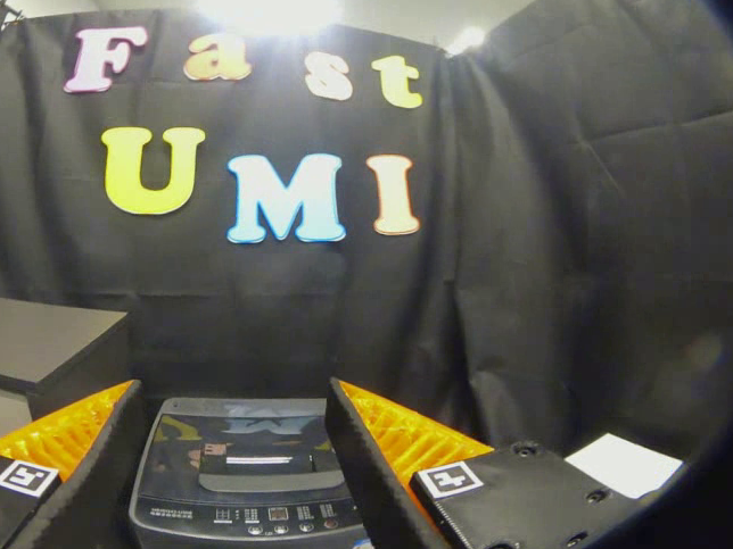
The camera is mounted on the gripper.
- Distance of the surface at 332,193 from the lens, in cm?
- Around 75.9 cm.
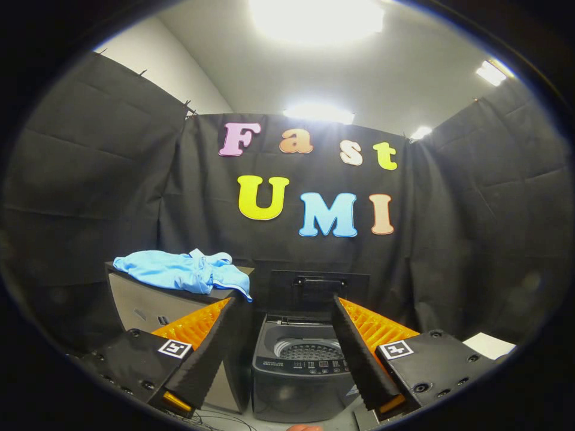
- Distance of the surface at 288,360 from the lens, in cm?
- Around 38.4 cm.
